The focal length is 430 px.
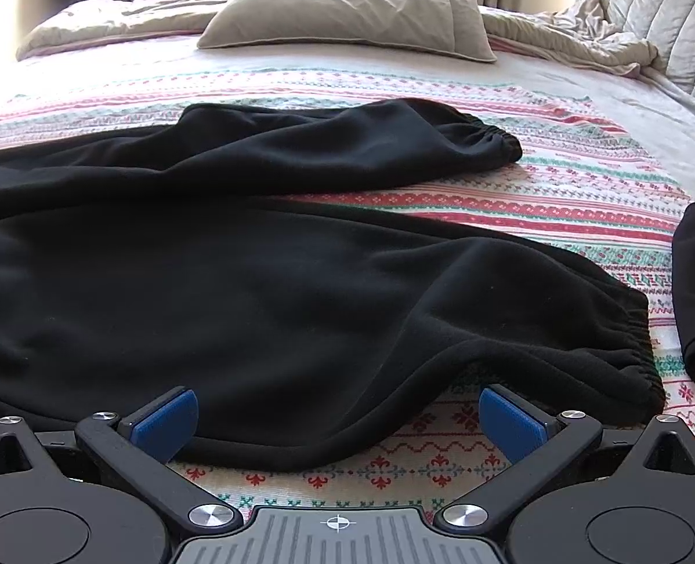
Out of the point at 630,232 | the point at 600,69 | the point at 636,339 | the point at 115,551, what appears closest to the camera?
the point at 115,551

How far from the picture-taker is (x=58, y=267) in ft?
0.881

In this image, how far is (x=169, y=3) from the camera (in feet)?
3.852

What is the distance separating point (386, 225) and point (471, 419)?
16.8 centimetres

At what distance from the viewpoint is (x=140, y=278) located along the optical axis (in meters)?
0.267

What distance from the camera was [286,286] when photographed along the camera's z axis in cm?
27.1

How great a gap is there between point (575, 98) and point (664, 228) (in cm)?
44.9

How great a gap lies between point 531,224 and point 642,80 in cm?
107.3

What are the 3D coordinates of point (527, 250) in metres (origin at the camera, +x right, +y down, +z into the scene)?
(0.111, -0.020, 0.250)

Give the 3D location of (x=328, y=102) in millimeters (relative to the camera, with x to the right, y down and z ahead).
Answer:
(-25, -238, 542)

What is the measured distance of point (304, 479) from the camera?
184 millimetres

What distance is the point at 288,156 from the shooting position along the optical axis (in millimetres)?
363

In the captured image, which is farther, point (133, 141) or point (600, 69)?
point (600, 69)

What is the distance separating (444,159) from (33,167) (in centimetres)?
45.0

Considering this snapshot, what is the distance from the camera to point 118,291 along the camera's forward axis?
0.843ft

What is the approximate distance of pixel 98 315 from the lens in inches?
9.45

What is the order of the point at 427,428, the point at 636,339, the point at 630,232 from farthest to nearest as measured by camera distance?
the point at 630,232
the point at 636,339
the point at 427,428

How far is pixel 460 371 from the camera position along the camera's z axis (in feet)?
0.605

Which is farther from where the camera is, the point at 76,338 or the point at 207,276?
the point at 207,276

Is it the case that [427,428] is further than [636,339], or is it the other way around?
[636,339]

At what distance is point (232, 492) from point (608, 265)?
325 mm

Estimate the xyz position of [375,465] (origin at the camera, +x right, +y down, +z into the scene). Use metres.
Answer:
(0.013, 0.086, 0.190)

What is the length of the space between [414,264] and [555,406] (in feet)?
0.427
